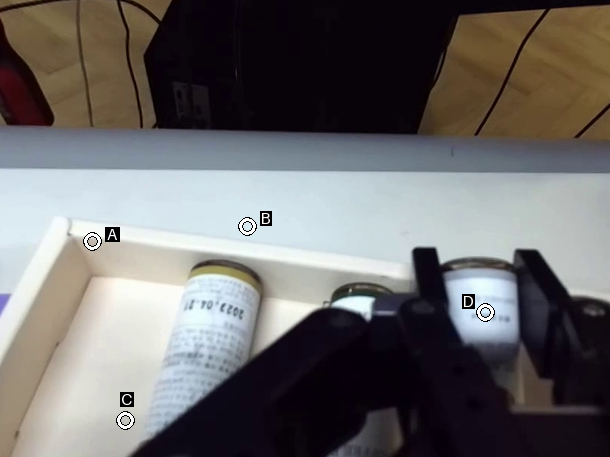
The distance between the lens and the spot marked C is 17.5 cm.
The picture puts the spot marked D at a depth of 14.4 cm.
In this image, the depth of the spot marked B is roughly 22.6 cm.
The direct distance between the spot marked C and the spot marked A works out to 5.6 cm.
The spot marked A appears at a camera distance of 18.6 cm.
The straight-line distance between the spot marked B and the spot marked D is 11.0 cm.
